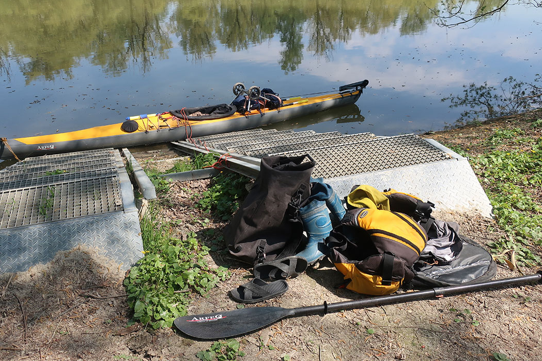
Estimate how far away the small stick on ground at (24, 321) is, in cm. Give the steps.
Edges: (16, 293), (25, 344)
True size ≈ 32.1 cm
Apparent size = √((25 - 16)² + (344 - 293)²) = 52 px
Focal length ≈ 410 px
Depth = focal length × true size / apparent size = 410 × 32.1 / 52 = 253.1 cm
